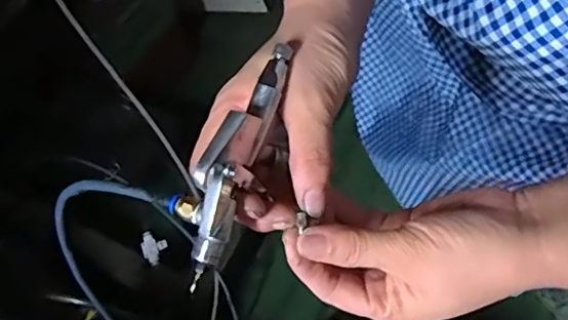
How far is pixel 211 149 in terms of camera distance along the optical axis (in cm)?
27.0

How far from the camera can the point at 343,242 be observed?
296 mm

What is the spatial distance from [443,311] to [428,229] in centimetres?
4.4

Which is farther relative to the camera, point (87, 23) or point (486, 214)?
point (87, 23)

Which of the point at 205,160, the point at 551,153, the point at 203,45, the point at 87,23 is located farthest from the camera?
the point at 203,45

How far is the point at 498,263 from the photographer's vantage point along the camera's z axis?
280 mm

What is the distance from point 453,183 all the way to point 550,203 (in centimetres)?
33.3

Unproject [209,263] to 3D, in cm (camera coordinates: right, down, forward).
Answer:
(-3.6, 5.0, 28.2)

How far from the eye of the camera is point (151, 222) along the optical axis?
47.33 inches

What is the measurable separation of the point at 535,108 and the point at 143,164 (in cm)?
93.8

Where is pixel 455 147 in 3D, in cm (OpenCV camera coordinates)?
(18.6, -1.4, 62.5)

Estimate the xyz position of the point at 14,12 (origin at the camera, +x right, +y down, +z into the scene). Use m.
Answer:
(-0.525, -0.287, 1.125)

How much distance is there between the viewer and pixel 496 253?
28.0 cm

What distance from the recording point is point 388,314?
0.304 metres

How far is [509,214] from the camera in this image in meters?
0.295

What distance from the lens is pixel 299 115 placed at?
0.973ft

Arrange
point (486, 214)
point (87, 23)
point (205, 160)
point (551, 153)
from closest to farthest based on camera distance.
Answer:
1. point (205, 160)
2. point (486, 214)
3. point (551, 153)
4. point (87, 23)

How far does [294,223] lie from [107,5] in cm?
102.8

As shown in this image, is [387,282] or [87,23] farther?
[87,23]

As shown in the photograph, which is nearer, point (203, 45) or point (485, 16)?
point (485, 16)

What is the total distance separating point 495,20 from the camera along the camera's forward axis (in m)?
0.280

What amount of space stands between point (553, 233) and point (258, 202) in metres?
0.147

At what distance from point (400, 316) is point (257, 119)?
0.127 m
